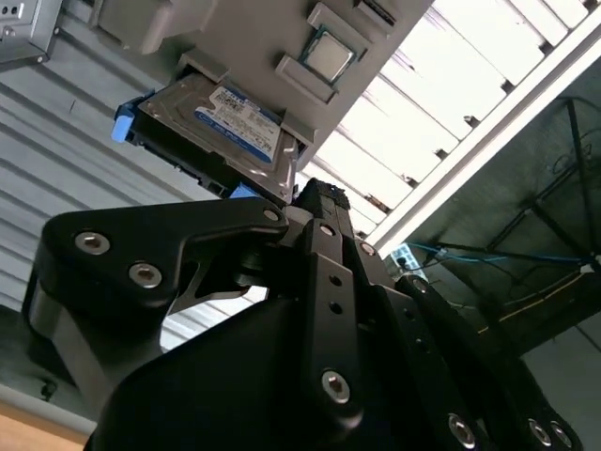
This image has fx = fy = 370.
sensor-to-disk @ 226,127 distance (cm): 24.9
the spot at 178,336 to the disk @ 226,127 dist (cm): 36.2
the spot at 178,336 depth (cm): 51.1
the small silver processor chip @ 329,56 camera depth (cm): 30.8
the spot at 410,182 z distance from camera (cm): 38.4
